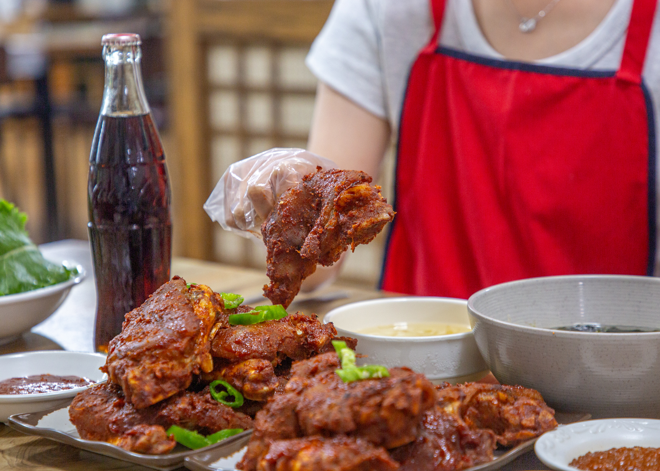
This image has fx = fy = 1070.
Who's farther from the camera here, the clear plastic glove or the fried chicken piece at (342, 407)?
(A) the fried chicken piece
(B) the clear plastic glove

B

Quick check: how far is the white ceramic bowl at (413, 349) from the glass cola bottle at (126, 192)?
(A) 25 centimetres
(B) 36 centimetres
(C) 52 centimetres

A

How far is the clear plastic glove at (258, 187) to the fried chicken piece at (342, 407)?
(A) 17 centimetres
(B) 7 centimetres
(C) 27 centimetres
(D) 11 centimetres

C

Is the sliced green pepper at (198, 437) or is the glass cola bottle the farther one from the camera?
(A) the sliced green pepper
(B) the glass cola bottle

B

